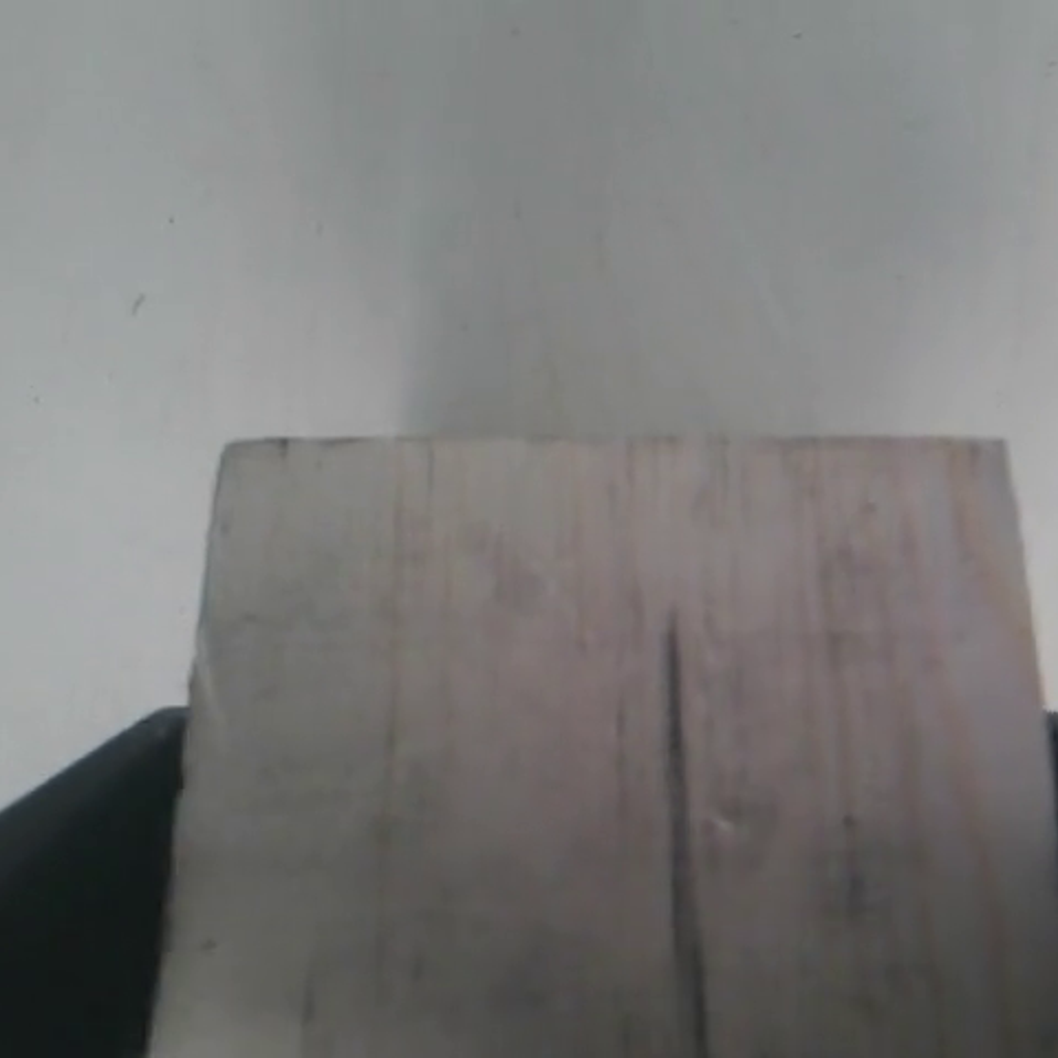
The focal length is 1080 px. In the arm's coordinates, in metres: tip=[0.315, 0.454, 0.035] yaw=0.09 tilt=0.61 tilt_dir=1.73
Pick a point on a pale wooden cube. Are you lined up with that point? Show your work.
Pale wooden cube: at (613, 752)
Spot straight below the gripper: (605, 776)
Offset right in the image: about 0.002 m
Offset up in the image: about 0.002 m
Image right, in the arm's axes = (cos(yaw), sin(yaw)) = (cos(0.09), sin(0.09)) = (0.996, 0.090)
Image up, in the arm's axes = (-sin(yaw), cos(yaw)) = (-0.090, 0.996)
Move = offset right * image right + offset up * image up = 0.002 * (0.996, 0.090) + 0.002 * (-0.090, 0.996) = (0.002, 0.002) m
New position = tip + move = (0.315, 0.454) + (0.002, 0.002) = (0.317, 0.456) m
Distance to move = sqrt(0.002^2 + 0.002^2) = 0.003 m
Lined up (within 0.02 m)? 0.003 < 0.02, so yes
